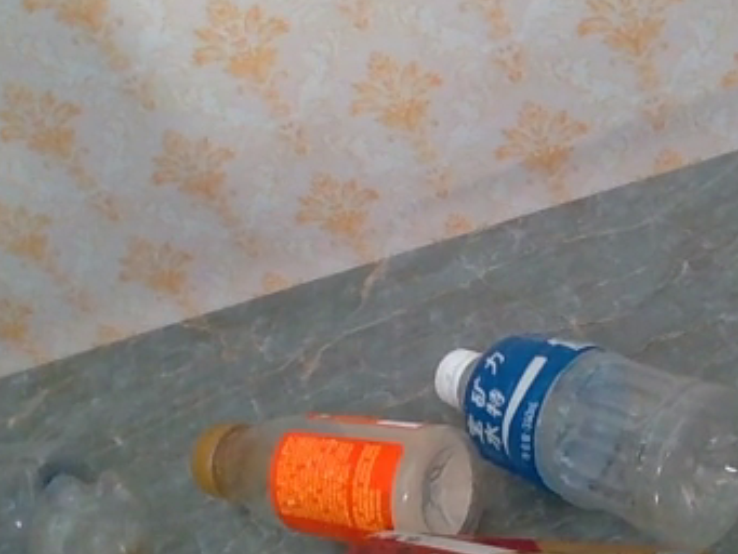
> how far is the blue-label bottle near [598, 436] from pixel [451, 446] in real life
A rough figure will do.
Looks like 7 cm.
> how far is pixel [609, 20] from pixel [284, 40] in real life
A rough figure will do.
Looks like 18 cm.
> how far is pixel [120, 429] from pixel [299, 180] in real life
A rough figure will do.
Looks like 20 cm.
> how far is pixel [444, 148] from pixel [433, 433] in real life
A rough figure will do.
Looks like 23 cm.
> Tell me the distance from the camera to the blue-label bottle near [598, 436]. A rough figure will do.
32 cm, roughly.
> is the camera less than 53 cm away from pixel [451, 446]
Yes
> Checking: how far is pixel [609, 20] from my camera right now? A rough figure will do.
Close to 47 cm.
